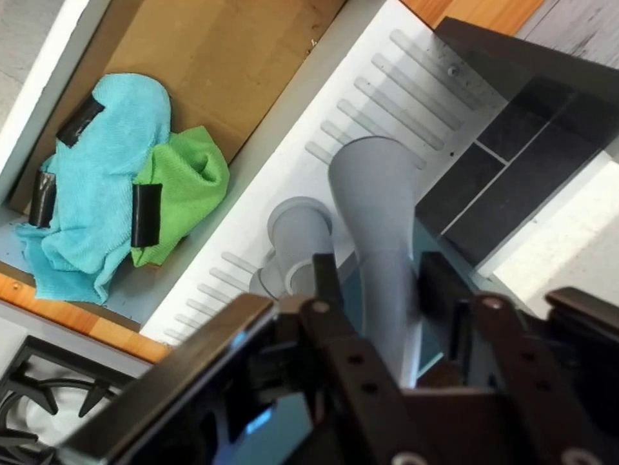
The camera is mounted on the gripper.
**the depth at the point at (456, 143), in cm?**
35.4 cm

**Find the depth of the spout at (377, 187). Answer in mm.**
188 mm

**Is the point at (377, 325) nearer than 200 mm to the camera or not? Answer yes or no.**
Yes

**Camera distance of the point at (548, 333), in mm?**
122 mm

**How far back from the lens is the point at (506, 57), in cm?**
23.6 cm

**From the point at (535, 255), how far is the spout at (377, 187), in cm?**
104.2 cm

